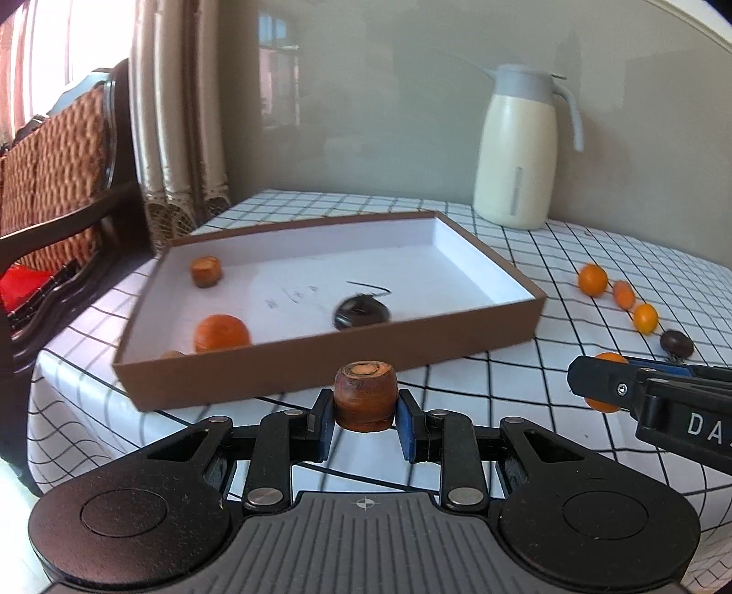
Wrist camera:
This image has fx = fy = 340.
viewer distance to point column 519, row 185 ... 45.0 cm
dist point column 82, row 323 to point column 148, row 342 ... 14.2 cm
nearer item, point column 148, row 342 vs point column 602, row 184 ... point column 148, row 342
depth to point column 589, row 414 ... 20.2 cm
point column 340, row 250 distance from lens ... 39.7 cm
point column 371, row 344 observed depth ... 22.1 cm
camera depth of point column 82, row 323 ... 27.6 cm
